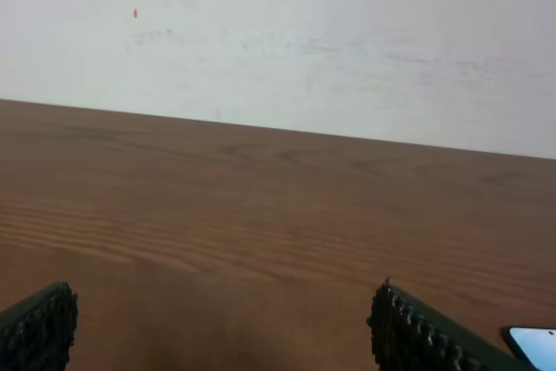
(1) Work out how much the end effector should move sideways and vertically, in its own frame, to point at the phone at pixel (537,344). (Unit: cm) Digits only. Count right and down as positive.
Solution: 24.4, 16.4
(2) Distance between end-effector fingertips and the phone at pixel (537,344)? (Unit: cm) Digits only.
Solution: 31.6
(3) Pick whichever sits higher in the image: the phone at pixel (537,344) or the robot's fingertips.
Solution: the robot's fingertips
